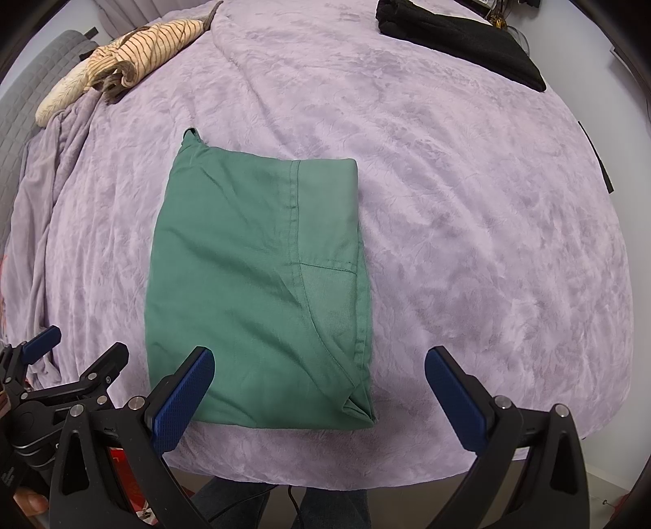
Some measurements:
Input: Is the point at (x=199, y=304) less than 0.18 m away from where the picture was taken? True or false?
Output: False
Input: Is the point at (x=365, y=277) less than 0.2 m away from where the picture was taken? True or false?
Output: False
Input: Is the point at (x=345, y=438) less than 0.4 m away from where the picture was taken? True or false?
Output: True
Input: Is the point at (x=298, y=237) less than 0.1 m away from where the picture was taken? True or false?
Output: False
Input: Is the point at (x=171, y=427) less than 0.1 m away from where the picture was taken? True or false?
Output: True
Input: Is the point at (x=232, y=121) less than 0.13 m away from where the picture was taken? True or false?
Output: False
